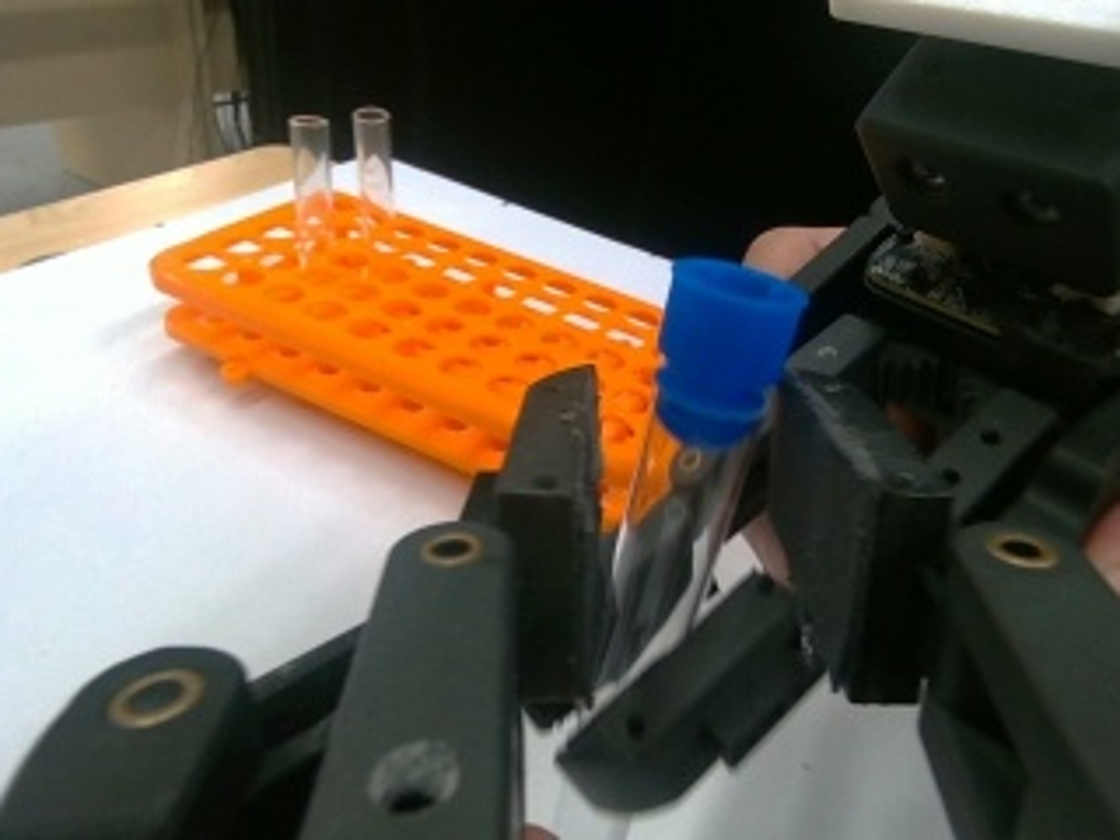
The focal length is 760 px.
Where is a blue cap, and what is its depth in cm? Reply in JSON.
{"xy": [736, 306], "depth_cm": 8.3}
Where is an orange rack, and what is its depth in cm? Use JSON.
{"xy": [390, 320], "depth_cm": 32.3}
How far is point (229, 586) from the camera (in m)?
0.262
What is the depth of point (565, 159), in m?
1.217
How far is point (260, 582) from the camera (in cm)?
26.5
